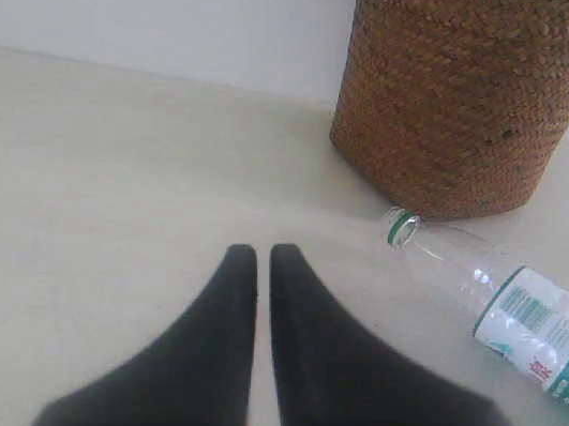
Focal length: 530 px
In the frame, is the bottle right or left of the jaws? right
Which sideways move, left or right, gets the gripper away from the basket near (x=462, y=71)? left
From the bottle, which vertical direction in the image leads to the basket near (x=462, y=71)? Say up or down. up
